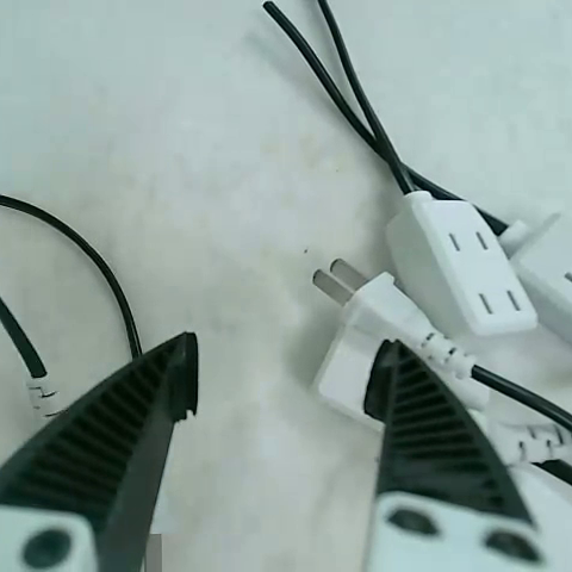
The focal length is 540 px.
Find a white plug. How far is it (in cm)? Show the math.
Position in the image: (451, 261)
Edge pixels: (411, 193), (489, 335)
Size in pixels = √((489 − 411)² + (335 − 193)²) = 162 px
Actual size ≈ 5.4 cm
Distance = focal length × actual size / size in pixels = 540 × 5.4 / 162 = 18.0 cm
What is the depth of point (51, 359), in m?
0.204
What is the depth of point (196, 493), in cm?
18.4
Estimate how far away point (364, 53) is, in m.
0.216
